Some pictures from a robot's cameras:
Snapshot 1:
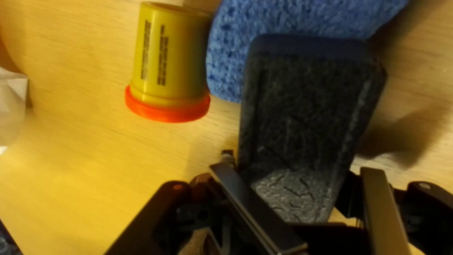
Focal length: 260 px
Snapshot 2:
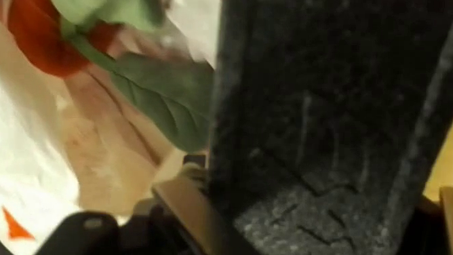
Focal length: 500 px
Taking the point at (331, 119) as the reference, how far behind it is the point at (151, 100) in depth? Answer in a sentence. My estimate is 20.0 cm.
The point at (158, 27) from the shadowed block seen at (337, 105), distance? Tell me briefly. Estimated: 17.3 cm.
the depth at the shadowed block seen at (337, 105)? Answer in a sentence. It's 10.7 cm away.
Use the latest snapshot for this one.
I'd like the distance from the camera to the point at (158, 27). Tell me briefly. 26.2 cm or so.
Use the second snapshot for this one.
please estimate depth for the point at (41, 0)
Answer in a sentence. Its depth is about 29.5 cm.
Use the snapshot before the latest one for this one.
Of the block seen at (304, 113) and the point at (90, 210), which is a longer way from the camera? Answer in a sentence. The point at (90, 210) is the more distant one.
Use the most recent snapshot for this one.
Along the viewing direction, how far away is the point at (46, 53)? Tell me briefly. 30.7 cm from the camera.
